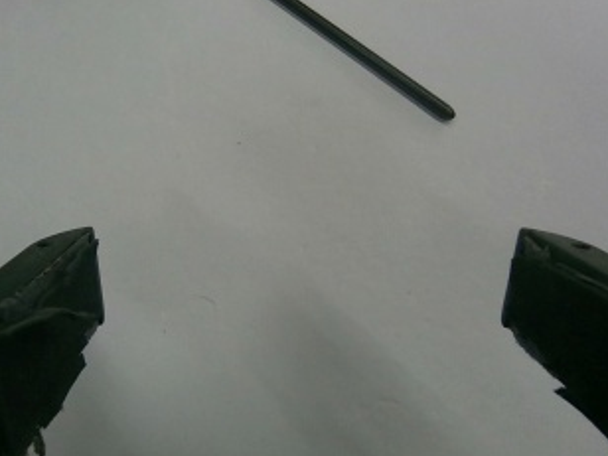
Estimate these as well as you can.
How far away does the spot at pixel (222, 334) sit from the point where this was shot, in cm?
approximately 14.4 centimeters
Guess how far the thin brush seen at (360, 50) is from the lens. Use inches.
approximately 8.0 inches
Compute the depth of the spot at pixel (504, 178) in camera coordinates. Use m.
approximately 0.181 meters
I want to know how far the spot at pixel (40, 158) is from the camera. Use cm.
approximately 16.3 centimeters
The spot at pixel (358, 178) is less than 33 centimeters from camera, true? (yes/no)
yes
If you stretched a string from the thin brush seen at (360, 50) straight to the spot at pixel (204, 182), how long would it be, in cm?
approximately 9.8 centimeters
